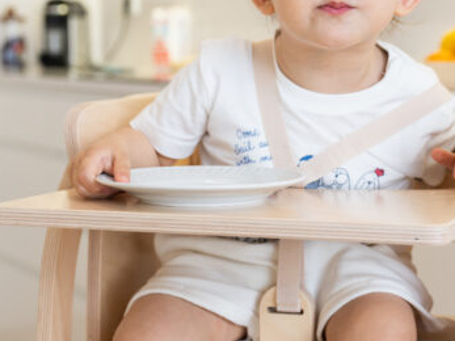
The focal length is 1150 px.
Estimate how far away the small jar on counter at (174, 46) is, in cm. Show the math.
Edge pixels: (170, 6), (170, 76)
True span ≈ 18.6 cm
Apparent span = 76 - 6 = 70 px
Depth = focal length * true span / apparent span = 1150 * 18.6 / 70 = 305.6 cm
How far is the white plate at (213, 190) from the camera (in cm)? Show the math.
Edge pixels: (96, 181), (303, 181)
True span ≈ 16.0 cm
Apparent span = 303 - 96 = 207 px
Depth = focal length * true span / apparent span = 1150 * 16.0 / 207 = 88.9 cm
